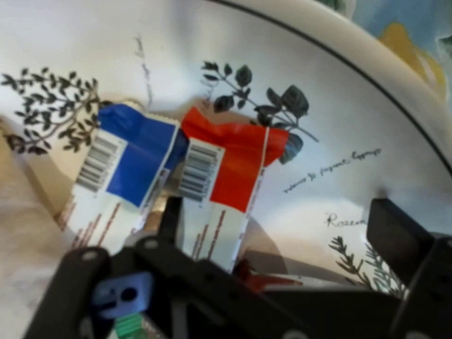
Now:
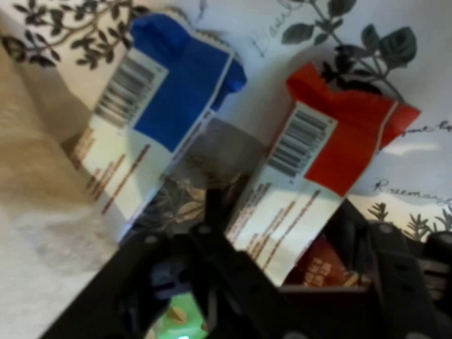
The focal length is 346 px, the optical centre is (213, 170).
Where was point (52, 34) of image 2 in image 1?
[44, 129]
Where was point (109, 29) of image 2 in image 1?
[85, 120]
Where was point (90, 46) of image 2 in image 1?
[72, 134]
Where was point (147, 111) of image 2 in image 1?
[115, 175]
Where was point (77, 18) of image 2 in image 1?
[61, 115]
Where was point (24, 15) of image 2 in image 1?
[22, 118]
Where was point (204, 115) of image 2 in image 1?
[160, 173]
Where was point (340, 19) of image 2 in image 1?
[248, 87]
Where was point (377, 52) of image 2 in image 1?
[283, 107]
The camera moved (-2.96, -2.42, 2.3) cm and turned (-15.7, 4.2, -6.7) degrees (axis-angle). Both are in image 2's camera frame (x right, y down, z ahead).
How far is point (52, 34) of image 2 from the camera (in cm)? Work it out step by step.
Match in image 1: (44, 129)
Lens distortion: small
With the camera's turn undone = (44, 129) rotated by (15.7, -4.2, 6.7) degrees = (8, -1)
Disparity in x = 8 − 52 = -44 px
Pixels from centre = 8 − 213 = -205 px
Depth = (focal length × move right − pixels from centre × move ahead) / disparity = (346 × (-2.96) − (-205) × 2.3) / (-44) = (-1024.16 − (-471.5)) / (-44) = -552.66 / (-44) = 12.6 cm
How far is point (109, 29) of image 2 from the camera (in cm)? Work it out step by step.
Match in image 1: (85, 120)
Lens distortion: small
With the camera's turn undone = (85, 120) rotated by (15.7, -4.2, 6.7) degrees = (56, -6)
Disparity in x = 56 − 109 = -53 px
Pixels from centre = 56 − 213 = -157 px
Depth = (focal length × move right − pixels from centre × move ahead) / disparity = (346 × (-2.96) − (-157) × 2.3) / (-53) = (-1024.16 − (-361.1)) / (-53) = -663.06 / (-53) = 12.5 cm
